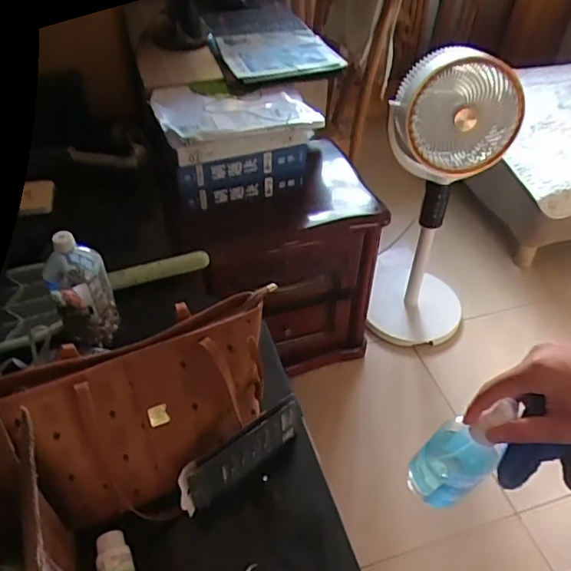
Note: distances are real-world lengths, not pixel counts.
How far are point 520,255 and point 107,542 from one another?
1.49 meters

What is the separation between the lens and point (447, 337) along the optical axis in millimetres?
1589

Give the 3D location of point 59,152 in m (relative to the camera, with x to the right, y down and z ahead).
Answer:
(-0.555, -0.327, 1.316)

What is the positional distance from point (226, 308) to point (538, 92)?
5.592 feet

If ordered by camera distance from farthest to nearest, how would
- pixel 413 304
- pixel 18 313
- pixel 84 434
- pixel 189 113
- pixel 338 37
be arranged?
pixel 413 304 → pixel 338 37 → pixel 189 113 → pixel 18 313 → pixel 84 434

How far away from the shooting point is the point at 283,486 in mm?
749

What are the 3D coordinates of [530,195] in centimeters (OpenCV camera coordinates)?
(71.6, -26.3, 156.5)

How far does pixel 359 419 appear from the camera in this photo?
1.55m

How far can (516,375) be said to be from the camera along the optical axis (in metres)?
0.41

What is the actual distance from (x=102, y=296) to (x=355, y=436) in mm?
954

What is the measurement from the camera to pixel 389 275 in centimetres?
167.7

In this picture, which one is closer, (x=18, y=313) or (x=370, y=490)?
(x=18, y=313)

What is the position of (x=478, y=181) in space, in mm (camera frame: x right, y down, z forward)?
(530, -286, 1471)

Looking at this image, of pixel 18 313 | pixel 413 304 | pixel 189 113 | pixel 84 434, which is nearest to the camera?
pixel 84 434

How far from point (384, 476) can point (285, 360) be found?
0.45 meters

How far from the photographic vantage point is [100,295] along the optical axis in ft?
2.77

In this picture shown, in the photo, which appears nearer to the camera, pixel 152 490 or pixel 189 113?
pixel 152 490

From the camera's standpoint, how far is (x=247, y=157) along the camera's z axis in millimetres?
1105

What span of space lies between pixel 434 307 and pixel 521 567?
0.73 m

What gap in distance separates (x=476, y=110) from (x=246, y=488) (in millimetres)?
915

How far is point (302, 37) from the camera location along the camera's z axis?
1230 millimetres

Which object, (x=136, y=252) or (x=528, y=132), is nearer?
(x=136, y=252)

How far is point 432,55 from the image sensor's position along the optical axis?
1130 mm
